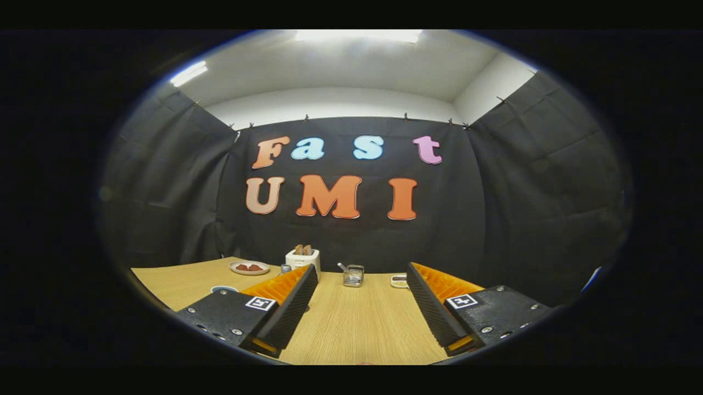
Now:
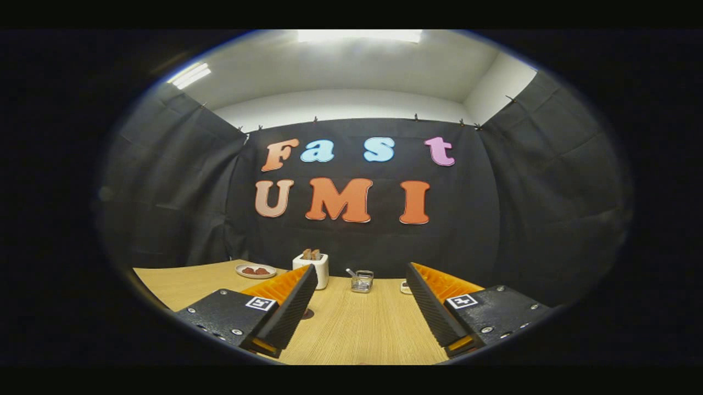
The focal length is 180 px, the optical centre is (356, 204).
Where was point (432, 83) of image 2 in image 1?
[423, 82]
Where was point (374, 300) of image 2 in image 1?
[366, 295]
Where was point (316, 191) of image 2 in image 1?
[306, 188]
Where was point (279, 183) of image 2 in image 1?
[270, 180]
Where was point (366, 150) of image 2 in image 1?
[355, 148]
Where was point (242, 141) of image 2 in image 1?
[233, 138]
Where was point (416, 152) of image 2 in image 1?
[404, 151]
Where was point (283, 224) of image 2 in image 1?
[273, 220]
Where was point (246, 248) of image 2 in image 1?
[237, 245]
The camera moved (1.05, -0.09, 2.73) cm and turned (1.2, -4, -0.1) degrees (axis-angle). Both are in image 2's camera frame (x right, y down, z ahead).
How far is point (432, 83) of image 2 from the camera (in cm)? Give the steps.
Same point in image 1: (423, 82)
Lens distortion: too large to triangulate
Depth ~ 153.9 cm
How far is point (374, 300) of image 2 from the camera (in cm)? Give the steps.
Same point in image 1: (366, 295)
Lens distortion: too large to triangulate
Depth ~ 57.7 cm
